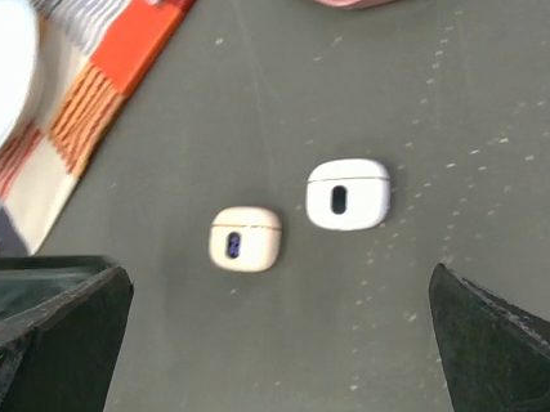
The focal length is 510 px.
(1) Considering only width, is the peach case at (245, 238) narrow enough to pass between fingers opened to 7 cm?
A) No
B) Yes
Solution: B
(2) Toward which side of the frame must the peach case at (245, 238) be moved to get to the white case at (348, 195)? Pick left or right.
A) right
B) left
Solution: A
